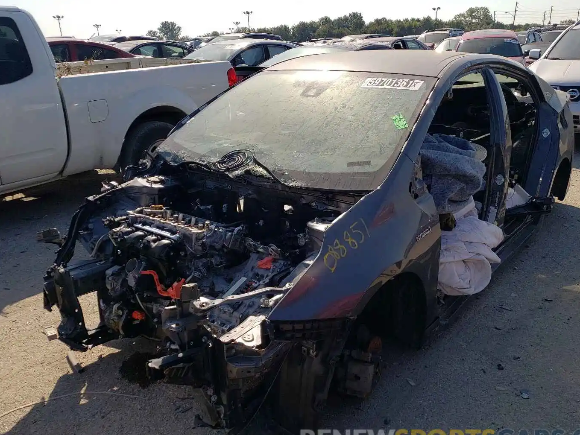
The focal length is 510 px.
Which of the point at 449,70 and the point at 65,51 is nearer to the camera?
the point at 449,70

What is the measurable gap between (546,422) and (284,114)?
2357 mm

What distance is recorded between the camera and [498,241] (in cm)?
348

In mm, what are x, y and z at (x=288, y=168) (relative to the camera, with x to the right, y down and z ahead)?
(-5, -277, 2892)

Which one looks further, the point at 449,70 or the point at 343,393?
the point at 449,70

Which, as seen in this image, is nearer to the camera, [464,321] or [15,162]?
[464,321]

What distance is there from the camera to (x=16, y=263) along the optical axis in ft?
15.6

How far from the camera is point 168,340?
2539mm

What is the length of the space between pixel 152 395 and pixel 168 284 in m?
0.75

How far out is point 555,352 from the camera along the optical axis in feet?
10.6

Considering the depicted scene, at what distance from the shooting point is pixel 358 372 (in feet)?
8.32

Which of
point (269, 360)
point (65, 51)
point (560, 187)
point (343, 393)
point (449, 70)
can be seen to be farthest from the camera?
point (65, 51)

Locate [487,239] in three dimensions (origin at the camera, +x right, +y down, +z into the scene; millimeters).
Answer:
(1300, 146, 3313)

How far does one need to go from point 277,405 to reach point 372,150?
141cm

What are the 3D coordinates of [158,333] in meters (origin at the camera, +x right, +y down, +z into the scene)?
(-0.72, 0.63, 2.81)

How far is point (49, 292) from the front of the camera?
9.90ft

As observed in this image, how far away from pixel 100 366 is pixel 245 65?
25.8ft

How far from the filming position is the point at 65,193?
22.0ft

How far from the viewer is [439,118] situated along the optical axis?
15.7 ft

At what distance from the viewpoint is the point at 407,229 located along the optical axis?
2.57 m

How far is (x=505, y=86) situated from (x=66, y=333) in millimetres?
4276

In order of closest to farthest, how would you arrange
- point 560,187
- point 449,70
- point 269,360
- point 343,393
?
1. point 269,360
2. point 343,393
3. point 449,70
4. point 560,187

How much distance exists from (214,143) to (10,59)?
3.15m
